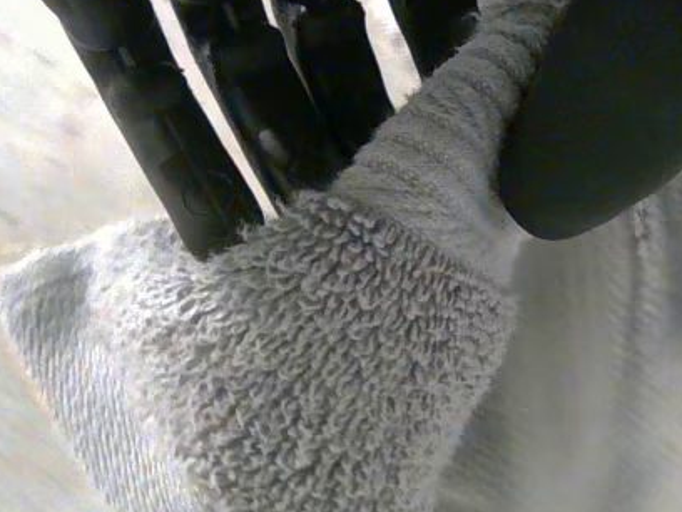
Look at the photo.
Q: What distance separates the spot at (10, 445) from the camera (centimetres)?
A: 58.3 centimetres
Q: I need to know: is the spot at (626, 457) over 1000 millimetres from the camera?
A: no
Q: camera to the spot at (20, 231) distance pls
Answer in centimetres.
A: 63.2 centimetres
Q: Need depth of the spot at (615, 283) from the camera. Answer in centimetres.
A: 56.5 centimetres
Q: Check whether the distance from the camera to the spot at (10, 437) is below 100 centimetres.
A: yes
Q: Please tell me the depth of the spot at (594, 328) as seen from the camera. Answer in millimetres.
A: 557 millimetres
